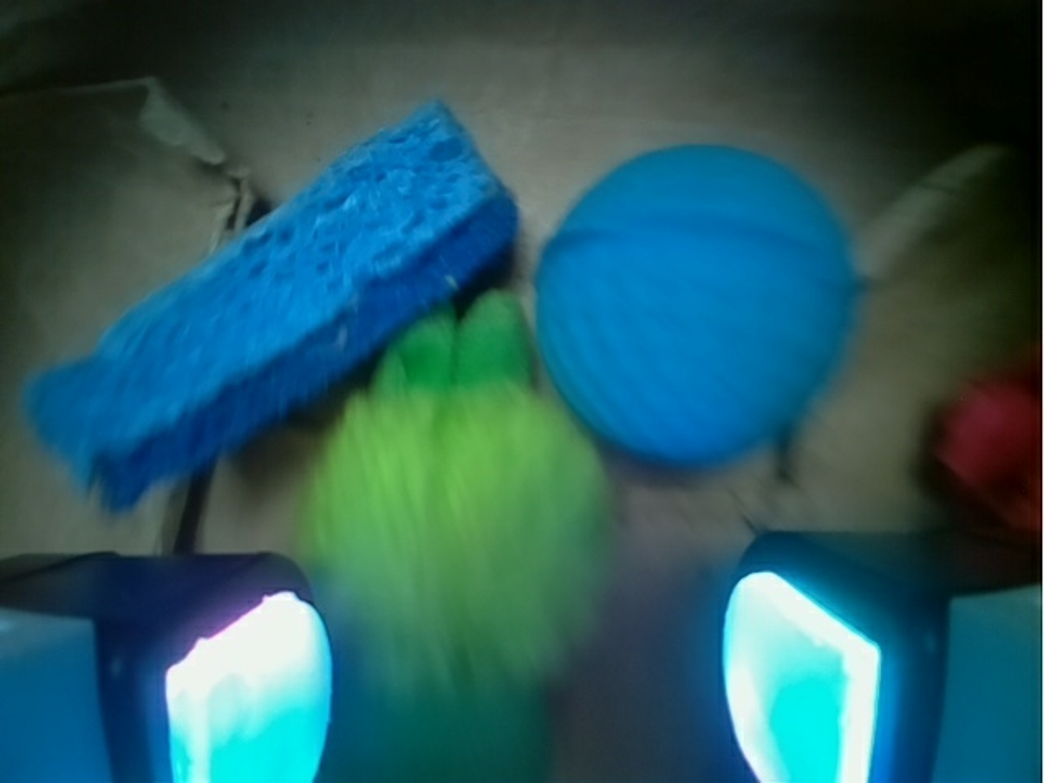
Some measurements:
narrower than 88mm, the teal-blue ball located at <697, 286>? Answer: Yes
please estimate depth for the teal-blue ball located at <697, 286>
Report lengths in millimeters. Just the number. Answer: 58
